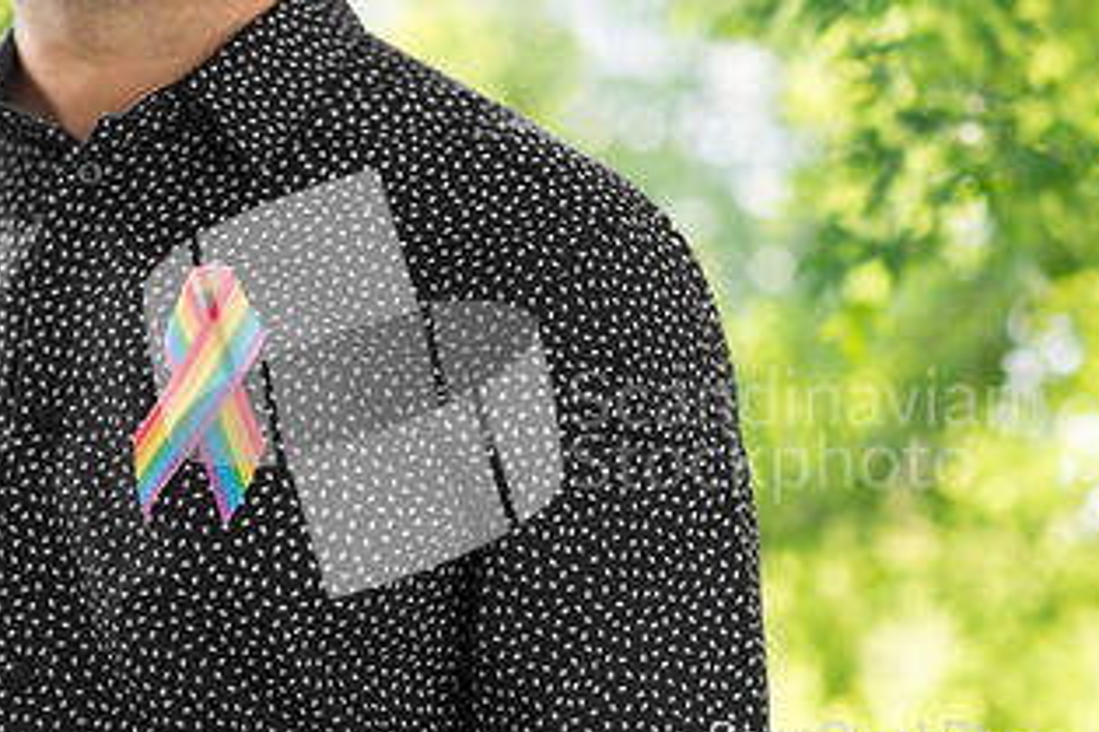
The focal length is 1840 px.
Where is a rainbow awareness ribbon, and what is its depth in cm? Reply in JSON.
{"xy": [204, 394], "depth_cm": 81.5}
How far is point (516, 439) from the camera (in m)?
0.792
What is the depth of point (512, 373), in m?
0.791
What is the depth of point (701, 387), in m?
0.802
